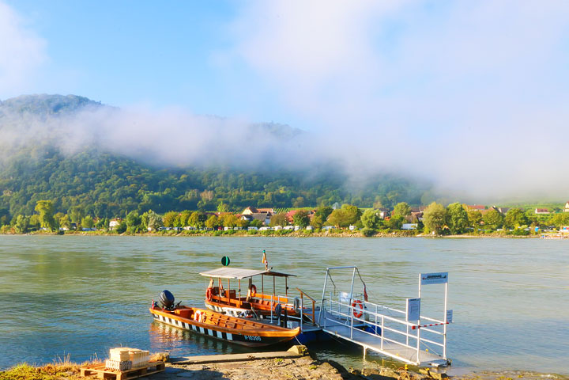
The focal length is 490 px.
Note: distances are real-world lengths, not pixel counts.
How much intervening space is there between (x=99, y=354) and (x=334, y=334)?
1080cm

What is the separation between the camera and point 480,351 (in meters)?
23.6

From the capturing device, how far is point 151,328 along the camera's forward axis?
27.9 meters

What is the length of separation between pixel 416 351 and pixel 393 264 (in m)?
48.7

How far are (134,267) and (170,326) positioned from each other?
35053 mm

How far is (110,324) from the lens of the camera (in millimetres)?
28703

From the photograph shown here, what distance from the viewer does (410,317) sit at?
18672 mm

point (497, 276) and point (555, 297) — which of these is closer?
point (555, 297)

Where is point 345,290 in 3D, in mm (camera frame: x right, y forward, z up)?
(5201, 41812, -8489)

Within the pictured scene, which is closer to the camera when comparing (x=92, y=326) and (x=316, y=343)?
(x=316, y=343)

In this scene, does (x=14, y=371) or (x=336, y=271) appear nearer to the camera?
(x=14, y=371)

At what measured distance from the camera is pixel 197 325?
25.7 meters

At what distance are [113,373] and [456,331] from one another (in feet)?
66.4

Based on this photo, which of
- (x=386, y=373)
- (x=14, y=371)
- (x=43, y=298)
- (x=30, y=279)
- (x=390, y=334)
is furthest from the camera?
(x=30, y=279)

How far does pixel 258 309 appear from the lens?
27.4 meters

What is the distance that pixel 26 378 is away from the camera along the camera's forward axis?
1420 centimetres

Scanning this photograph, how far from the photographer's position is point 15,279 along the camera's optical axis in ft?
158

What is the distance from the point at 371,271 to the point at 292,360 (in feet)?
134

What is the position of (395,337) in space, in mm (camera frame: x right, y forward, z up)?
(5831, 25859, -7740)

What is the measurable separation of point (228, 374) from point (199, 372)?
0.92 metres

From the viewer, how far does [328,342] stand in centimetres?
2372

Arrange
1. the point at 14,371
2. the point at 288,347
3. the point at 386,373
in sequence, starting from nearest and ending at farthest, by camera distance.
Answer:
the point at 14,371 < the point at 386,373 < the point at 288,347

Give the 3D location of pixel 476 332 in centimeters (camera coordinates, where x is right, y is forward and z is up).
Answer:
(1069, 2747, -796)
